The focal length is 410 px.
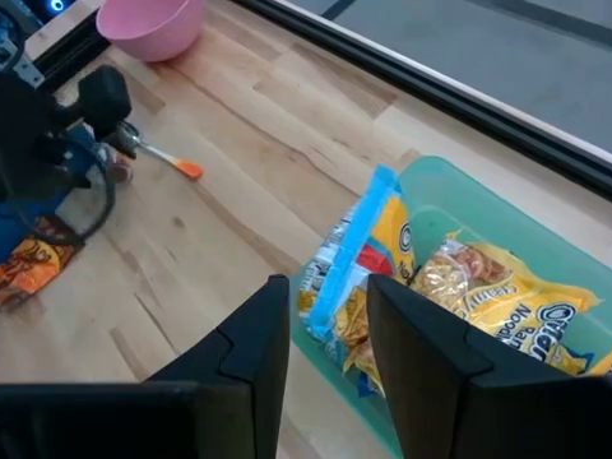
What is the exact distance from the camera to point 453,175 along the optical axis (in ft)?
1.102

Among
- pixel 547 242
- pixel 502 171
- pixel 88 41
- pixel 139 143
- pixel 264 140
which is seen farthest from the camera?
pixel 88 41

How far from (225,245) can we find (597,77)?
1512mm

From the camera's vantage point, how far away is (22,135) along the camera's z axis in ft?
1.072

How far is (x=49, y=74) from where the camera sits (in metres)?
0.626

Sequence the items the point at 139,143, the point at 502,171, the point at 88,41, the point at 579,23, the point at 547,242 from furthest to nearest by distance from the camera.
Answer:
1. the point at 579,23
2. the point at 88,41
3. the point at 139,143
4. the point at 502,171
5. the point at 547,242

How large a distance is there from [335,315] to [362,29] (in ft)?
5.705

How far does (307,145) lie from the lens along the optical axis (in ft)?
1.510

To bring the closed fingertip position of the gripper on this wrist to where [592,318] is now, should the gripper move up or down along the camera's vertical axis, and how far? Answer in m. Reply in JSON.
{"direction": "down", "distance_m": 0.049}

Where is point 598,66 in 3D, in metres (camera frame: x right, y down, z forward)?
(0.982, -0.545, 1.399)

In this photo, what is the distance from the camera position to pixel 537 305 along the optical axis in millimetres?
274

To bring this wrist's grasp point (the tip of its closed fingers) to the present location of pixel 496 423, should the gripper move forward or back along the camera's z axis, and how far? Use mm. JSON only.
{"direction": "back", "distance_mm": 53}

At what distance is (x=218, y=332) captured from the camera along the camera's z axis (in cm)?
7.4

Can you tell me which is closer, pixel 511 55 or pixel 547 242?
pixel 547 242

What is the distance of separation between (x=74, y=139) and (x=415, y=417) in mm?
513

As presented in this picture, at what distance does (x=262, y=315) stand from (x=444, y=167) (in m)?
0.290

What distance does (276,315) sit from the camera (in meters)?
0.081

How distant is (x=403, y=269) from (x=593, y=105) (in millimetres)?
1422

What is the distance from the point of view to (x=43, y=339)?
43.4 centimetres

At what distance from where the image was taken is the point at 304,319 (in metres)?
0.260

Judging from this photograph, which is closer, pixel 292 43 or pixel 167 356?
pixel 167 356

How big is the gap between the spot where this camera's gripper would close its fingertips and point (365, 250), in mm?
164

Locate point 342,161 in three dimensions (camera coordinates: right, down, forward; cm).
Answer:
(3.8, -7.2, 44.0)

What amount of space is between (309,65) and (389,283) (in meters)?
0.465

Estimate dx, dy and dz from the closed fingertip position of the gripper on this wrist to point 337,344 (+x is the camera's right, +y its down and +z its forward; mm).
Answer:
(12, 57, 161)

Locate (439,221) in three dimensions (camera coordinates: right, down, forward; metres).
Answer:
(0.122, -0.008, 0.384)

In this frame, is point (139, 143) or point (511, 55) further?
point (511, 55)
